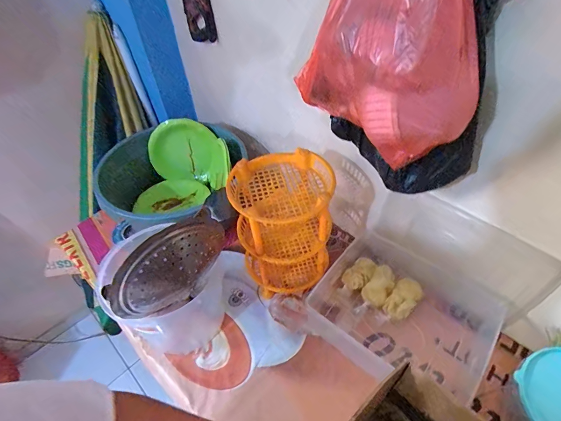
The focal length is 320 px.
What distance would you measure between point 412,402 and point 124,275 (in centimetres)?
53.6

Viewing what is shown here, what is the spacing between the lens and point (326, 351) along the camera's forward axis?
73.2cm

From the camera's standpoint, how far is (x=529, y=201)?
21.58 inches

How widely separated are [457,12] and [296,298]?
2.215 feet

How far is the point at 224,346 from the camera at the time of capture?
29.97 inches

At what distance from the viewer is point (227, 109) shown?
4.166ft

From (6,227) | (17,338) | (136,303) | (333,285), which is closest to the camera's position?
(136,303)

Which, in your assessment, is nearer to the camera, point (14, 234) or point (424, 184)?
point (424, 184)

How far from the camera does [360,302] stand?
0.798 metres

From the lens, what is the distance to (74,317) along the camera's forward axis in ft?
5.016

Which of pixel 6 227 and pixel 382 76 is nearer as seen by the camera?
pixel 382 76

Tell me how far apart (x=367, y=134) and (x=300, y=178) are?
0.849 feet

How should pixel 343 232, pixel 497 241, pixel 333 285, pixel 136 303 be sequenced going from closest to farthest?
pixel 136 303 < pixel 497 241 < pixel 333 285 < pixel 343 232

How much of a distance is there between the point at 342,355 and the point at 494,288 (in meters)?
0.371

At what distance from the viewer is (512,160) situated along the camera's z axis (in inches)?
20.90

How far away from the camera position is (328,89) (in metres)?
0.527

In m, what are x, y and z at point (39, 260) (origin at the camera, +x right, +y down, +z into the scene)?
(-0.969, 0.203, 1.282)

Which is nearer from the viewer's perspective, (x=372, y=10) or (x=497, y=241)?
(x=372, y=10)

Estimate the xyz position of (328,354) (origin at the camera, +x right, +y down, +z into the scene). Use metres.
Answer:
(0.112, 0.335, 0.726)

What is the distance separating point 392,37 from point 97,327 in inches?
66.69

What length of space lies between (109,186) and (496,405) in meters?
1.254

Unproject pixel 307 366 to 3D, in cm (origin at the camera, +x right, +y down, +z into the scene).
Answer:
(6.1, 35.9, 71.7)

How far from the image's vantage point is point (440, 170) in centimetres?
55.3
